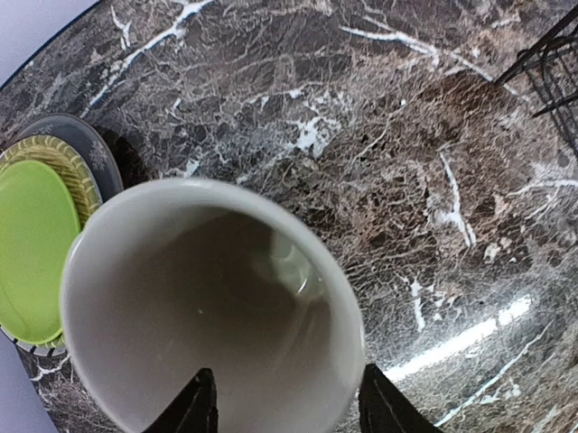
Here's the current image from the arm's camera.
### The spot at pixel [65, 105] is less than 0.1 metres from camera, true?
No.

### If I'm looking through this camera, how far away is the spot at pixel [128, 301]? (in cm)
Around 10.7 centimetres.

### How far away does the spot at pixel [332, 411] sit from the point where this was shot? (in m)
Around 0.072 metres.

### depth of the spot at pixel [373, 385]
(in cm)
Around 7.8 centimetres.

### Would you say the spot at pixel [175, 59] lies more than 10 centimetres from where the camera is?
Yes.

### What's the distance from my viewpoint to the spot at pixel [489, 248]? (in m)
Around 0.193 metres.

